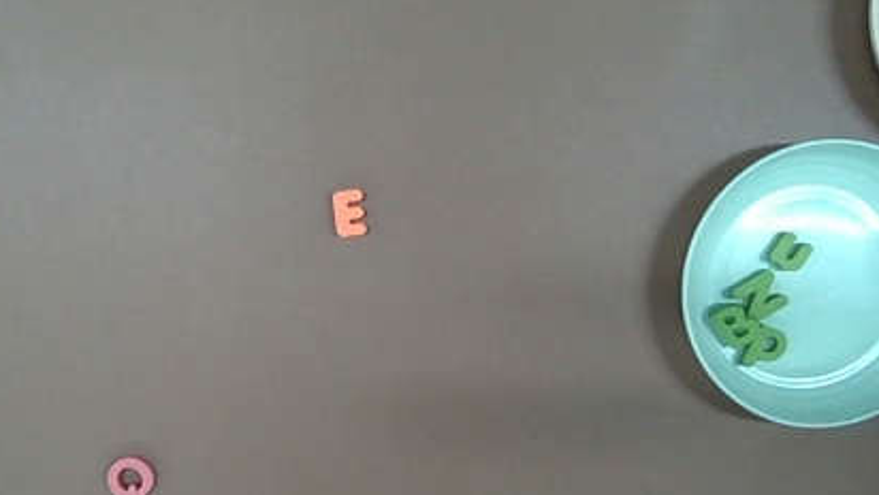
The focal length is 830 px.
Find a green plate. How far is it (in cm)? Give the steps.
Location: (833, 329)
Edges: (826, 141), (826, 425)
Span in the image = 425 − 141 = 284 px
Physical span ≈ 19.6 cm
Distance = focal length × physical span / span in the image = 830 × 19.6 / 284 = 57.3 cm
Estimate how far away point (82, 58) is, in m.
0.57
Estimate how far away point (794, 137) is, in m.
0.57
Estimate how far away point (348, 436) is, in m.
0.60
